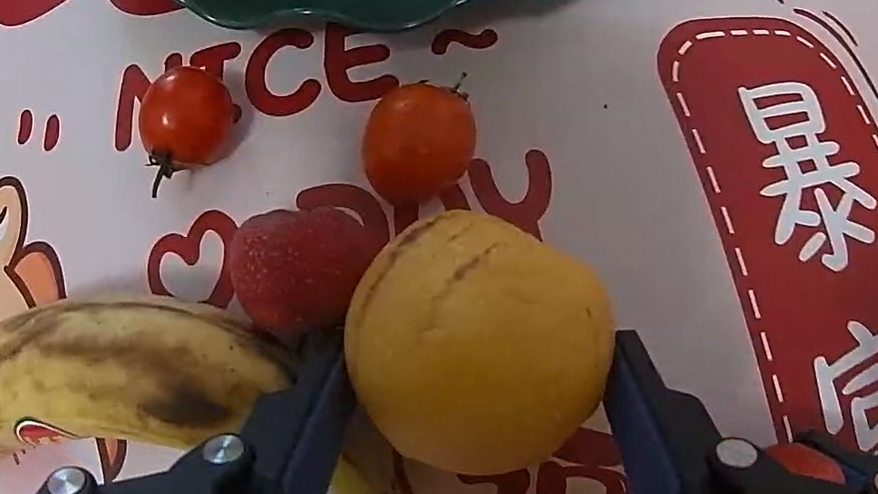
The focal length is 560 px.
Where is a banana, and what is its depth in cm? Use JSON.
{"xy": [160, 372], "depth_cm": 9.8}
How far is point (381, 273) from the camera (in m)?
0.103
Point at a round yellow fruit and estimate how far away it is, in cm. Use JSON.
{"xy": [477, 335], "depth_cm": 9.1}
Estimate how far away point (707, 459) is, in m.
0.076
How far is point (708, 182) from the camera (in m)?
0.159
